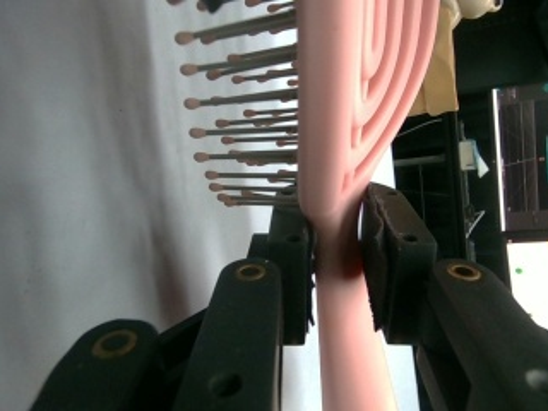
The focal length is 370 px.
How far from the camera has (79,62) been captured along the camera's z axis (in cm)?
8.8

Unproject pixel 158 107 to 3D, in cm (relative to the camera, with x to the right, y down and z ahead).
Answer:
(-3.2, -2.8, 10.8)

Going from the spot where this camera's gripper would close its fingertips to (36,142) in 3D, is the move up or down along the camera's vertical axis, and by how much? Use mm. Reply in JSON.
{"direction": "up", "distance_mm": 19}

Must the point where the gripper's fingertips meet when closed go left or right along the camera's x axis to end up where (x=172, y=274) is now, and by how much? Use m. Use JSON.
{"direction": "left", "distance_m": 0.047}

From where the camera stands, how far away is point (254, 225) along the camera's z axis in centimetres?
14.1

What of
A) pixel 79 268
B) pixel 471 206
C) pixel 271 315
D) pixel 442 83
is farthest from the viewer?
pixel 471 206

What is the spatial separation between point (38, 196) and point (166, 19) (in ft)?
0.22

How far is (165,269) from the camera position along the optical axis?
0.11 metres

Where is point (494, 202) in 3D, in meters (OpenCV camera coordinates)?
(0.956, -0.011, 1.535)

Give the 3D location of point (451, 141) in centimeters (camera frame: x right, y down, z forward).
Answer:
(53.2, -19.3, 107.2)

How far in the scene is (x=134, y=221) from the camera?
0.10 m

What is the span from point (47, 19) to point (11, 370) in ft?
0.23

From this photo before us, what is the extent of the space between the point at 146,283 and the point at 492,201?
1740mm

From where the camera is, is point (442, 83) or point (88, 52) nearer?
point (88, 52)

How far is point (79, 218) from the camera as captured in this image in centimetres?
8.6

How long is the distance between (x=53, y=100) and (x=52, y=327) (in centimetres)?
4.7

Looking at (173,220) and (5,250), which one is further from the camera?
(173,220)

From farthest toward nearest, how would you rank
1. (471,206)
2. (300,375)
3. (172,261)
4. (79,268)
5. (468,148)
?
1. (471,206)
2. (468,148)
3. (300,375)
4. (172,261)
5. (79,268)

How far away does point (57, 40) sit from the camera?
84 millimetres

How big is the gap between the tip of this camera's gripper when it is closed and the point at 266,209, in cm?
5.0

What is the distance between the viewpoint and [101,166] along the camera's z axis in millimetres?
91

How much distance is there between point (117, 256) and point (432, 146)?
167.3 cm

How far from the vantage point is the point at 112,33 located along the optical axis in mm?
96

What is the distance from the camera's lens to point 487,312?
0.06 metres

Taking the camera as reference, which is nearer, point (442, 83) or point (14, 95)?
point (14, 95)

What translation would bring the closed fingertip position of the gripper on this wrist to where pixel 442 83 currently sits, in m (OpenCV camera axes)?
(0.084, -0.081, 0.106)

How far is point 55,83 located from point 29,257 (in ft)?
0.12
